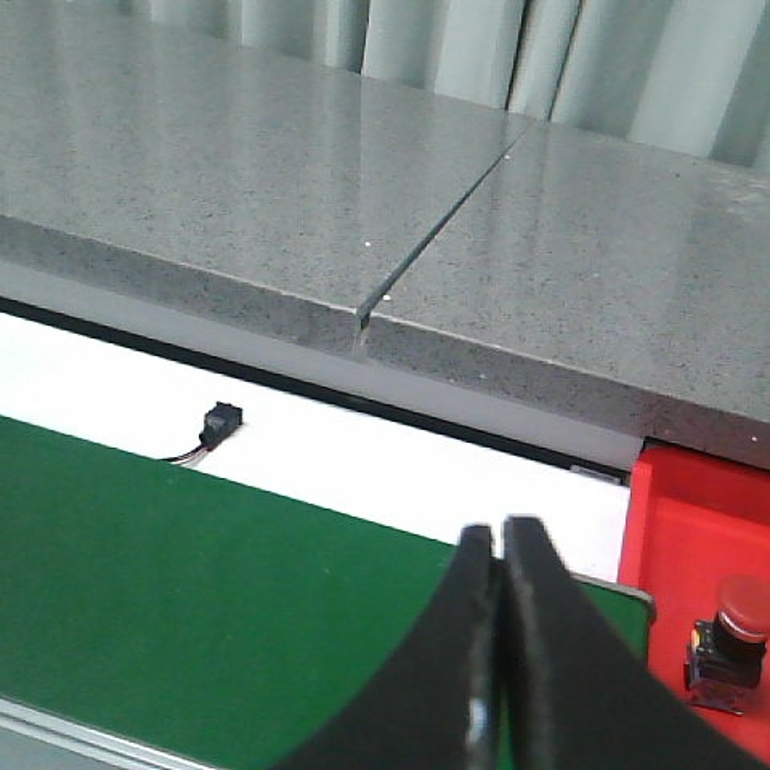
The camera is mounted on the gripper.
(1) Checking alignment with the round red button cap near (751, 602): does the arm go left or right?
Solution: right
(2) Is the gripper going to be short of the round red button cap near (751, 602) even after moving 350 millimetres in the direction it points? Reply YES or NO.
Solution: NO
